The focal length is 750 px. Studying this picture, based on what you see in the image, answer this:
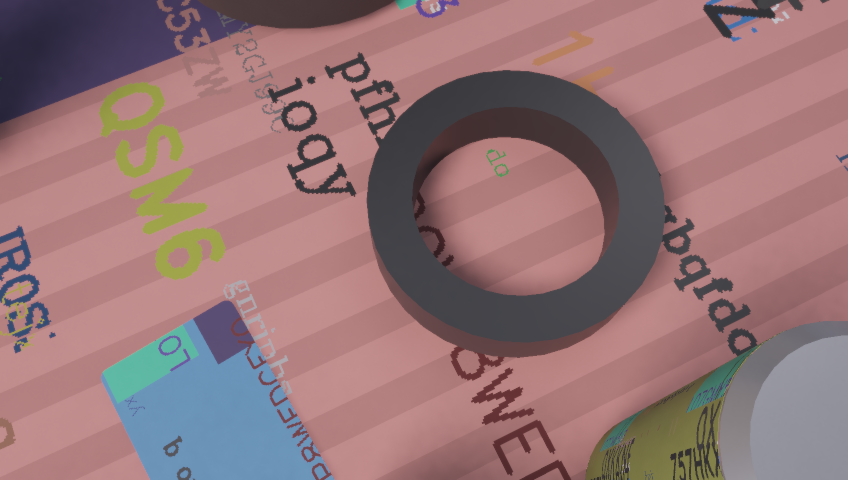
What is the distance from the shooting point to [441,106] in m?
0.289

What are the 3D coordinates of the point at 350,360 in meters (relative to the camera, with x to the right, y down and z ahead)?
(-0.027, 0.045, 0.278)

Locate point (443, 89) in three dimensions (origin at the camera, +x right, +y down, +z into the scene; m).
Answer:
(0.008, -0.059, 0.292)

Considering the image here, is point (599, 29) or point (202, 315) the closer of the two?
point (202, 315)

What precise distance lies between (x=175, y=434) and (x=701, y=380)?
0.183 m

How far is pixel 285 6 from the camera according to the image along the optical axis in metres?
0.313

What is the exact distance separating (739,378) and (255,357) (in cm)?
18.2

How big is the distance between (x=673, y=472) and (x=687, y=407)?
0.015 m

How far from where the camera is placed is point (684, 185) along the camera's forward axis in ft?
0.996

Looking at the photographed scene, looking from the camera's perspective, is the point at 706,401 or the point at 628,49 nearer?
the point at 706,401

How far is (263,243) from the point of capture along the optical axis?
0.294 m

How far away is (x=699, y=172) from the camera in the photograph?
12.04 inches

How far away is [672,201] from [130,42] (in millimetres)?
241

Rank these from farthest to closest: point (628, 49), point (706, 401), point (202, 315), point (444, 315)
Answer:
1. point (628, 49)
2. point (202, 315)
3. point (444, 315)
4. point (706, 401)

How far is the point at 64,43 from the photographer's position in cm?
32.8

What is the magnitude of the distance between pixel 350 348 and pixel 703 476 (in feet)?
0.508

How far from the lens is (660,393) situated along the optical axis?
273 mm

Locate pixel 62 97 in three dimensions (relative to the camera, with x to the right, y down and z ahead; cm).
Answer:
(-15.3, -6.0, 31.8)

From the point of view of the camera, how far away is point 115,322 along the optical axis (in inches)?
11.13

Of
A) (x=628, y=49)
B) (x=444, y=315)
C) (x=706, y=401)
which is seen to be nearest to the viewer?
(x=706, y=401)

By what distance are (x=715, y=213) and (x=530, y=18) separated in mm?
117

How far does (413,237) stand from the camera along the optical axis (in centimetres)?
26.9

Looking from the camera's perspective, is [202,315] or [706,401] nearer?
[706,401]
